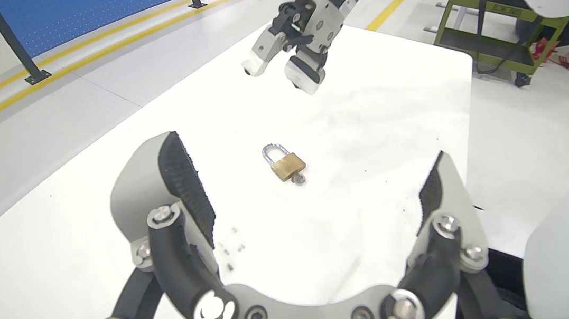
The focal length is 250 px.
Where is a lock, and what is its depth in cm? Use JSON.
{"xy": [288, 167], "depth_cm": 38.8}
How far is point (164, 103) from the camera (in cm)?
48.5
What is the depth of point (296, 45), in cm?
27.8
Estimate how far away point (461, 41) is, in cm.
183.5
